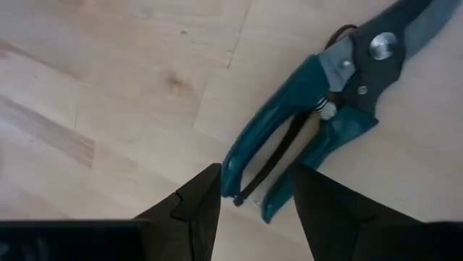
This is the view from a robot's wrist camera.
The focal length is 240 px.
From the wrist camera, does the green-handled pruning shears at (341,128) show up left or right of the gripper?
right
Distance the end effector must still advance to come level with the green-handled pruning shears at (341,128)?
approximately 26 millimetres
